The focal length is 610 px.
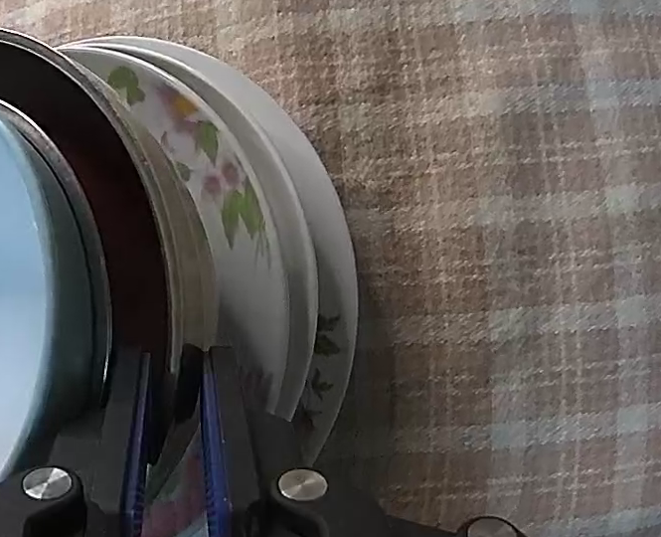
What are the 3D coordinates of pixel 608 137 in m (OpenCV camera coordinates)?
(0.107, -0.044, 0.210)

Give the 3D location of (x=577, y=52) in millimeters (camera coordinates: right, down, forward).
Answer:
(99, -78, 214)

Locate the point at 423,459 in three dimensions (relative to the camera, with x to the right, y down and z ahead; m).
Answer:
(0.035, 0.067, 0.211)

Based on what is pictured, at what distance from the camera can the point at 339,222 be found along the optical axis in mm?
193

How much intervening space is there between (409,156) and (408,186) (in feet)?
0.036

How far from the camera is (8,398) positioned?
0.335ft

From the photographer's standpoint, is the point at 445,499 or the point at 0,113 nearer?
the point at 0,113

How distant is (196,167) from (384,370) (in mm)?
95

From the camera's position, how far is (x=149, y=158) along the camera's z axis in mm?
120

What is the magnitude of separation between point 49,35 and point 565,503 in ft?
0.960

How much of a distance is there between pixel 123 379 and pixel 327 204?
104 millimetres

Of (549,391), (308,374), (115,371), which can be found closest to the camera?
(115,371)

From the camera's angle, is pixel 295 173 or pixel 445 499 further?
pixel 445 499

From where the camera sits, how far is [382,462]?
0.212m

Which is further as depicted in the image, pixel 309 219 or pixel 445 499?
pixel 445 499

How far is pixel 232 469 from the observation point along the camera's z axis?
0.278 ft

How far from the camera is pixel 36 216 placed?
0.101 meters

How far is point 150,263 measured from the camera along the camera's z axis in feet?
0.390

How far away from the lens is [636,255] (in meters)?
0.204

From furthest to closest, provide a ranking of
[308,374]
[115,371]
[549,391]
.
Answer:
1. [549,391]
2. [308,374]
3. [115,371]

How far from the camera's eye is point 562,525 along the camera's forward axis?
0.663ft

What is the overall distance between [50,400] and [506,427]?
15.9cm
